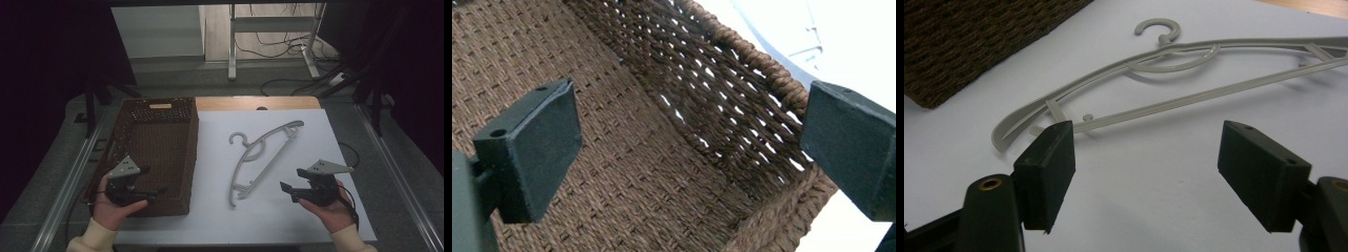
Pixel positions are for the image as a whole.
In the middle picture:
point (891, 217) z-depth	7.2 cm.
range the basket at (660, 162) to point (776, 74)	12.7 cm.
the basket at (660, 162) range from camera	23.4 cm.
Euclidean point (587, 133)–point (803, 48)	25.7 cm.
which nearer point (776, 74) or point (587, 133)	Point (776, 74).
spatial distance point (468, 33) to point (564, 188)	20.4 cm.
